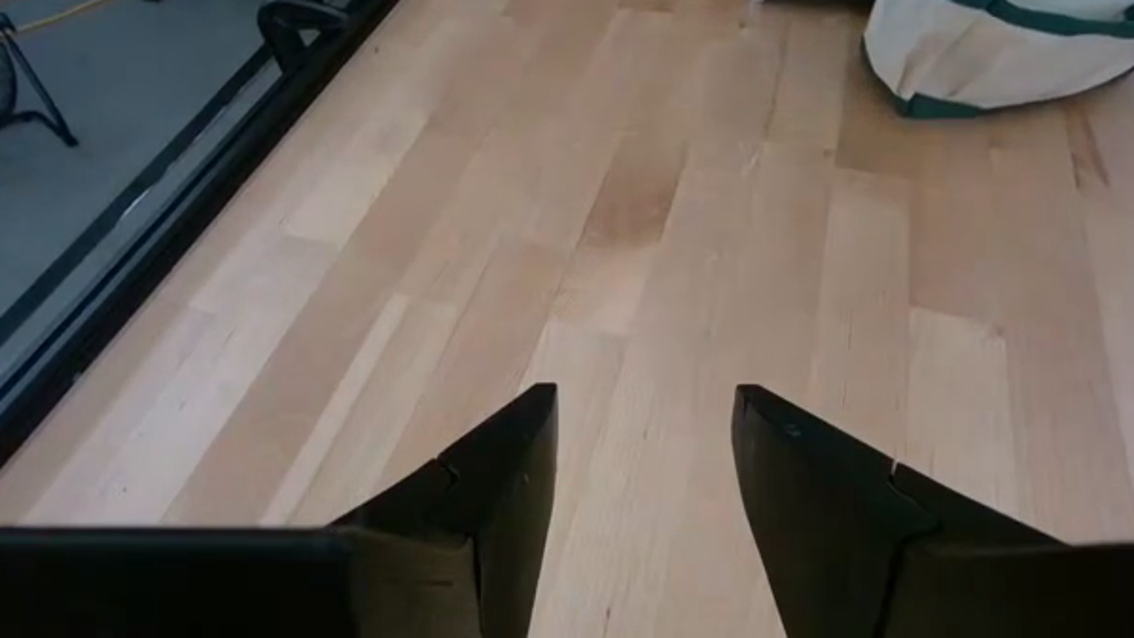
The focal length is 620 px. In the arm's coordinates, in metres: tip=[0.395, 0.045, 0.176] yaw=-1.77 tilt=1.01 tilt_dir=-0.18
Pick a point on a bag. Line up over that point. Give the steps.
Bag: pixel (1000, 31)
Going straight down, the gripper lands at: (631, 618)
Gap right in the picture ~ 0.229 m
Gap up in the picture ~ 0.291 m
Picture right, in the arm's axes = (cos(yaw), sin(yaw)) = (cos(-1.77), sin(-1.77)) = (-0.198, -0.980)
Picture up, in the arm's axes = (-sin(yaw), cos(yaw)) = (0.980, -0.198)
Move = gap right * picture right + gap up * picture up = 0.229 * (-0.198, -0.980) + 0.291 * (0.980, -0.198) = (0.240, -0.282) m
Target = tip + move = (0.395, 0.045) + (0.240, -0.282) = (0.635, -0.237) m
Length of the move = sqrt(0.240**2 + (-0.282)**2) = 0.370 m
Lined up before moving (within 0.02 m)? 0.370 >= 0.02, so no
